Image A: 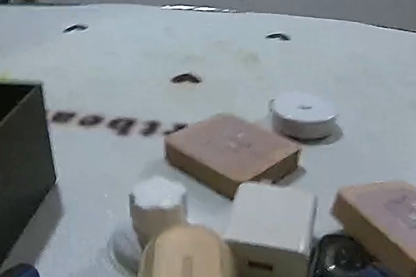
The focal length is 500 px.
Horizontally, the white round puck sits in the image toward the right.
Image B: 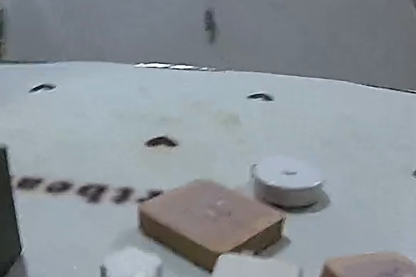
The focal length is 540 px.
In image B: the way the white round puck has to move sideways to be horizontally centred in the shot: left.
